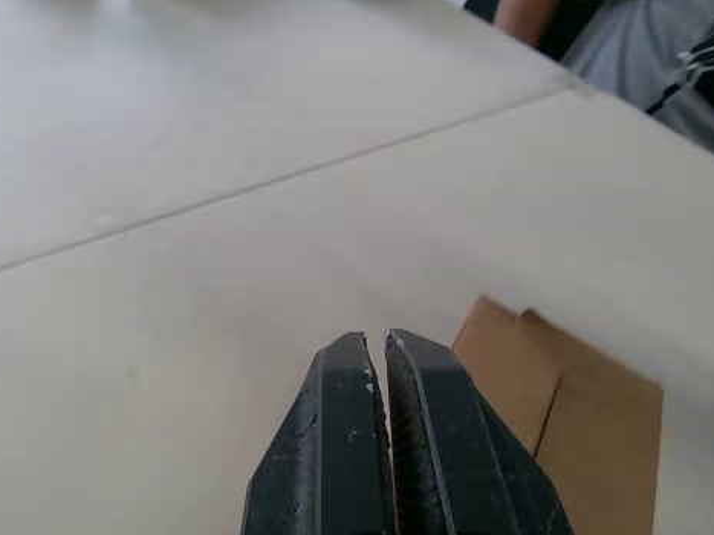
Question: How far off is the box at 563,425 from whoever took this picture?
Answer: 14.8 centimetres

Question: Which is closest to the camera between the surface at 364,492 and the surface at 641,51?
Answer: the surface at 364,492

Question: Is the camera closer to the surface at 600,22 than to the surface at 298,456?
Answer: no

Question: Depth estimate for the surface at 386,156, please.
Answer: 40.6 centimetres

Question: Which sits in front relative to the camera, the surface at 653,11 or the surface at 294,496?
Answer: the surface at 294,496

